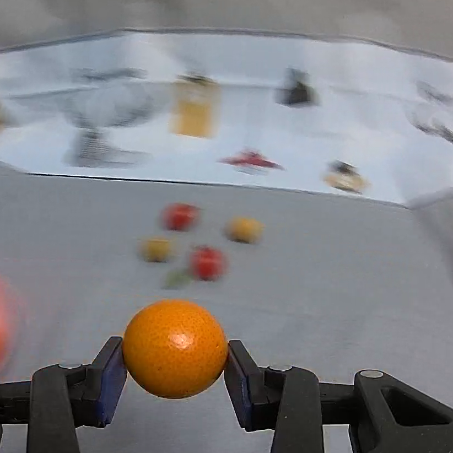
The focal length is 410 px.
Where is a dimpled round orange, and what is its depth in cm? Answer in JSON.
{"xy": [174, 348], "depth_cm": 12.3}
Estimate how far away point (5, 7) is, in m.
0.59
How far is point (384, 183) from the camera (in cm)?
53.4
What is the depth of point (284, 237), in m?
0.46
